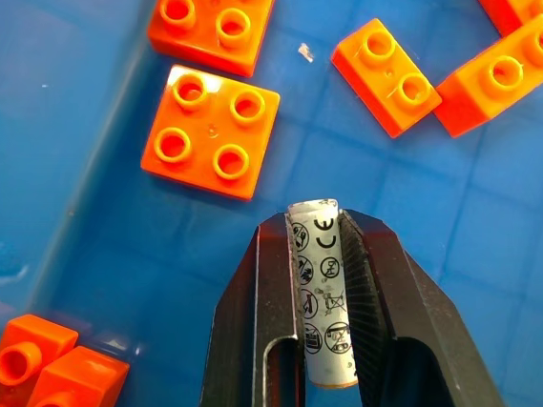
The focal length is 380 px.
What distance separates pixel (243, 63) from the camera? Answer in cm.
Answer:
10.9 centimeters
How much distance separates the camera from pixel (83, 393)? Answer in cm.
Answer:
9.0 centimeters
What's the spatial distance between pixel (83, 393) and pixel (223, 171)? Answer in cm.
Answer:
6.6 centimeters
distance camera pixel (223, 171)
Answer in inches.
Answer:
4.1 inches
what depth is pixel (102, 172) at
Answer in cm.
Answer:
10.7 centimeters
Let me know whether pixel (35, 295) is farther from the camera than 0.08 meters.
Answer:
Yes
